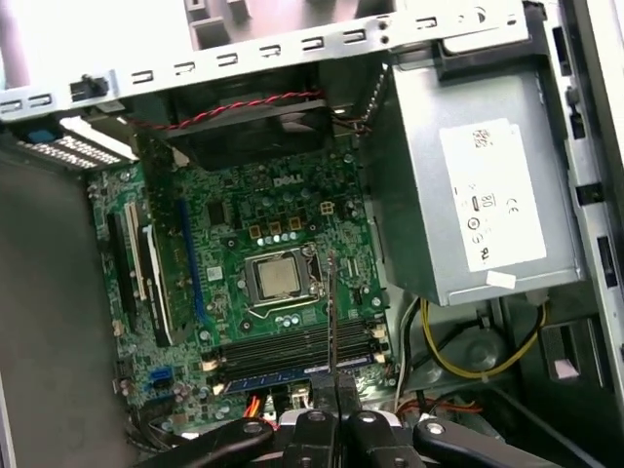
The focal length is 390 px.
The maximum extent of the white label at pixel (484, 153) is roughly eight centimetres.
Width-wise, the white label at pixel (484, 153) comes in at four centimetres.
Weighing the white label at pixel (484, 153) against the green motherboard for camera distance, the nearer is the white label.
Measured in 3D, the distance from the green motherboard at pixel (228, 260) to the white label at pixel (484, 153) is twenty-three centimetres.
